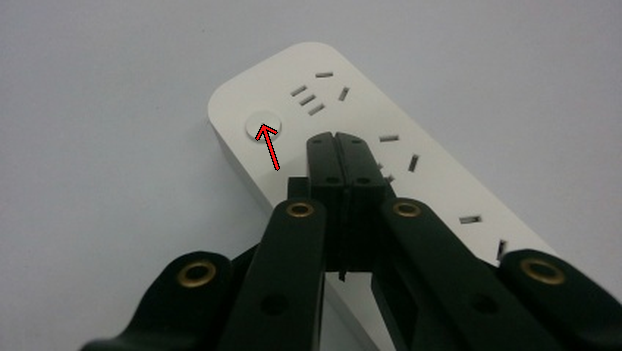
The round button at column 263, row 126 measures 1.4 cm across.
